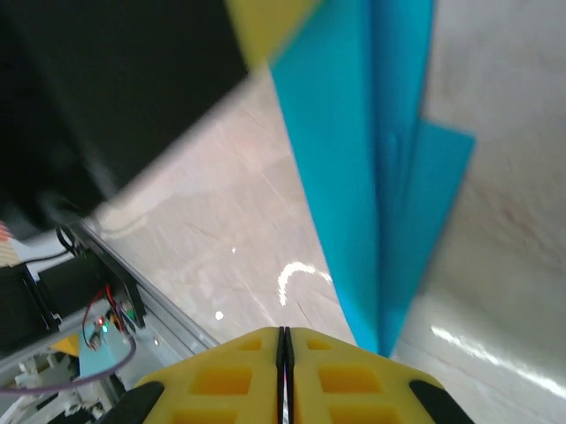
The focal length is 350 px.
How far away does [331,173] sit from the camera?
106 millimetres

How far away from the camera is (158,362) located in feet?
1.412

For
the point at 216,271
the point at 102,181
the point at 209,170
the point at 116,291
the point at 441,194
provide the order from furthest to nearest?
the point at 116,291
the point at 216,271
the point at 209,170
the point at 441,194
the point at 102,181

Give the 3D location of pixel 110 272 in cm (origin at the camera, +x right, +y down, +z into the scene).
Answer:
(-18.4, 6.5, 38.0)

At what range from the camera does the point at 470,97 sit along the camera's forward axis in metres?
0.071

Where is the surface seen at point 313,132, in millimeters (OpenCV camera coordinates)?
(10, -24, 105)

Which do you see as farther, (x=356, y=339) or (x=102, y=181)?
(x=356, y=339)

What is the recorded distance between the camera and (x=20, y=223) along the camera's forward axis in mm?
66

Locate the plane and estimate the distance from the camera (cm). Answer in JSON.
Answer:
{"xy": [371, 177], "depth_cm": 9.6}

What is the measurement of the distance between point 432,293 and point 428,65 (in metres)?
0.060

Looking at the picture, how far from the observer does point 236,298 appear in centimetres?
19.1

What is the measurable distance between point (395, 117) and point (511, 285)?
0.156 ft

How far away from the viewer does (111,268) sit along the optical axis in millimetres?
374

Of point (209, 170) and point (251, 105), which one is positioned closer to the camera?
point (251, 105)

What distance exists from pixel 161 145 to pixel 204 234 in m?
0.130

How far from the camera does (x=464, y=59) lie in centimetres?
6.9

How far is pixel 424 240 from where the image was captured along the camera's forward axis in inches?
3.61

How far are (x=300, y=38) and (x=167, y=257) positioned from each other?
0.194m
